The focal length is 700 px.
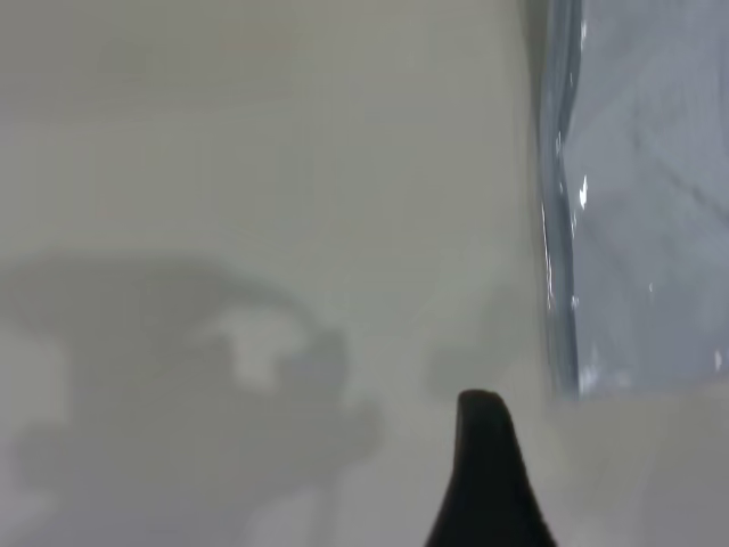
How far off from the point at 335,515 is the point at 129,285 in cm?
13.9

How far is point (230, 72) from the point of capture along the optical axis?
32.2 cm

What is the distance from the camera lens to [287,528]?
315 mm

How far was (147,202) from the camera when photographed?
0.307 metres

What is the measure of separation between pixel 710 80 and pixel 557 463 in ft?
0.754

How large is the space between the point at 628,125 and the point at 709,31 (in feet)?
0.253

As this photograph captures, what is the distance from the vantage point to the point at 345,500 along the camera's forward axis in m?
0.323

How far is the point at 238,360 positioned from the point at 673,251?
0.791 feet

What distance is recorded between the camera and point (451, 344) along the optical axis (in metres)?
0.345

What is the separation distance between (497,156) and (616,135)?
7.1cm

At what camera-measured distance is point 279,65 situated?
0.329 meters

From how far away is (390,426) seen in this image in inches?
13.08

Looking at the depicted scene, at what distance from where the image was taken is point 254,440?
0.313 m

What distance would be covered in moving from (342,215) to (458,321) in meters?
0.078

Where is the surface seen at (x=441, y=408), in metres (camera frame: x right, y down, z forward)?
(0.034, 0.062, 0.341)

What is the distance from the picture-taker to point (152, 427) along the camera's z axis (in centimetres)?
30.1

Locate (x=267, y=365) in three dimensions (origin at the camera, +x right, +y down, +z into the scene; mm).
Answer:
(-48, 38, 317)

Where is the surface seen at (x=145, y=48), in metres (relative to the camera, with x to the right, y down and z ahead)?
(-0.100, -0.103, 0.312)
